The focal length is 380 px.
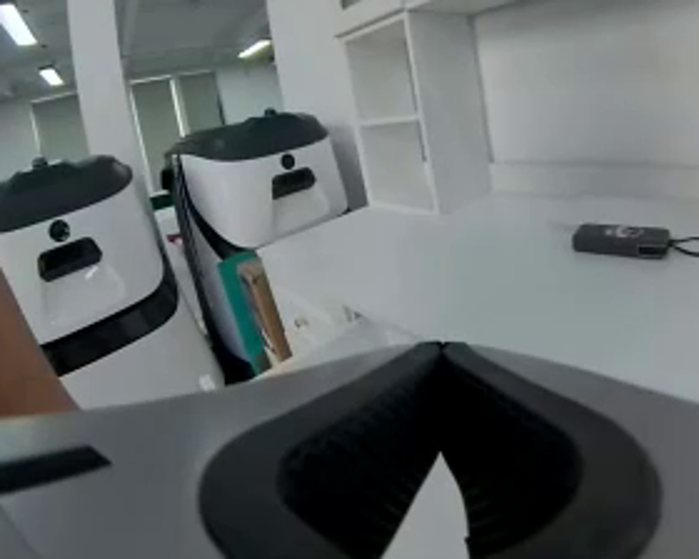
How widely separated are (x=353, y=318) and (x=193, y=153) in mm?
921

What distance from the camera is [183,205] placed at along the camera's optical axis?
139.8cm

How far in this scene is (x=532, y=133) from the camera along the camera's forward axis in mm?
824

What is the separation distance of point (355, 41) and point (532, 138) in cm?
56.2

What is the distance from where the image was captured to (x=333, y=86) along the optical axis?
57.16 inches

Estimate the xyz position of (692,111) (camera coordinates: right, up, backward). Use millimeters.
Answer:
(666, 295, -489)

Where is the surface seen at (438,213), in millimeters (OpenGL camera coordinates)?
(214, 158, -906)

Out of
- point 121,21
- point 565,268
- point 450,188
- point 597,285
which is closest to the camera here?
point 597,285

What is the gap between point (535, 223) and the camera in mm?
722

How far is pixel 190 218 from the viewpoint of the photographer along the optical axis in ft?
4.513

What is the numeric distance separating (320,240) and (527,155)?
0.585m

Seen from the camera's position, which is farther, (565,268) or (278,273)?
(278,273)

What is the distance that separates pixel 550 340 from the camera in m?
0.427

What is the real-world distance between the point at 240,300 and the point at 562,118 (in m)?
1.034

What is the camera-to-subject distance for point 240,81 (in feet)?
18.932

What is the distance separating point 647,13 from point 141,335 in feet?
5.075

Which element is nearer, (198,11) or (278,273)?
(278,273)

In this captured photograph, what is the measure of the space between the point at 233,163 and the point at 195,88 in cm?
554.2

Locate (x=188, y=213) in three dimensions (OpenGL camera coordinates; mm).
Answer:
(-589, 215, -1378)

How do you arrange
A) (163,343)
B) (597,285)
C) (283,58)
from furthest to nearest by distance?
(283,58) > (163,343) > (597,285)

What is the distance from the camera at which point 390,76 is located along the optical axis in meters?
1.019

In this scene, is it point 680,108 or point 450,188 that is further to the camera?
point 450,188

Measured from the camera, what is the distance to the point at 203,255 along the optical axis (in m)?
1.400
